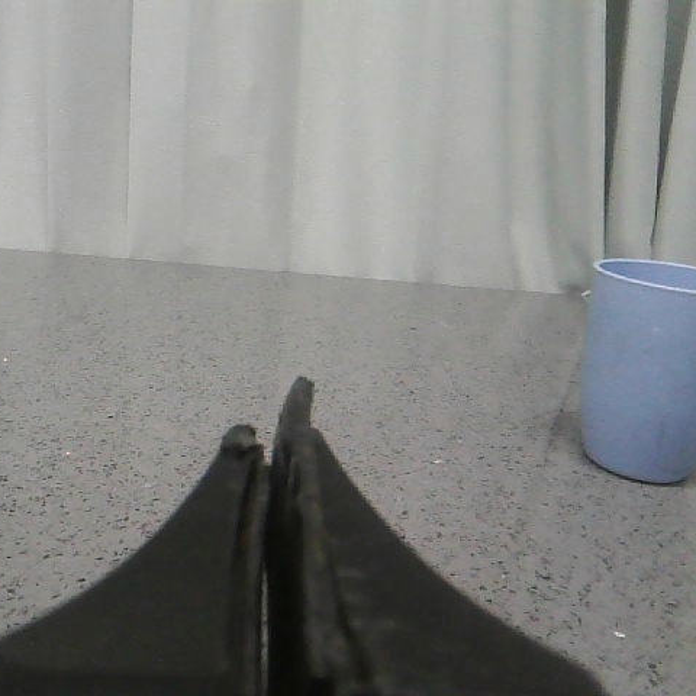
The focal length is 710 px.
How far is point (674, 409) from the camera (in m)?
0.351
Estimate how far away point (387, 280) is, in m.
0.793
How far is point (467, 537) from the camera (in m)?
0.313
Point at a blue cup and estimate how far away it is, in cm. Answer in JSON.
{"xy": [664, 329], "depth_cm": 34.0}
